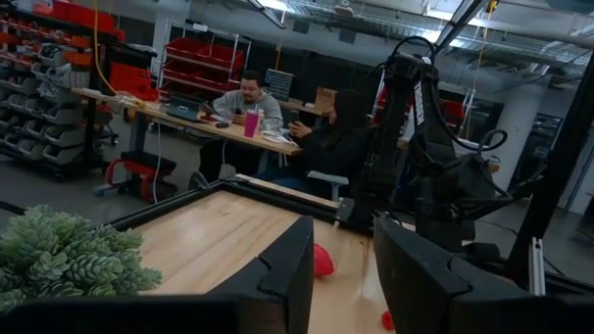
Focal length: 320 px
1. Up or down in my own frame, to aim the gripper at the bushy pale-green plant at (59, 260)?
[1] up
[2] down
2
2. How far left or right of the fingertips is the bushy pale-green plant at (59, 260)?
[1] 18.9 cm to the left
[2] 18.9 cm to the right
1
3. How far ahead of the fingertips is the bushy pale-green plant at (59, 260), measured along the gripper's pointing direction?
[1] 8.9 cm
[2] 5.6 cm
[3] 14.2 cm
1
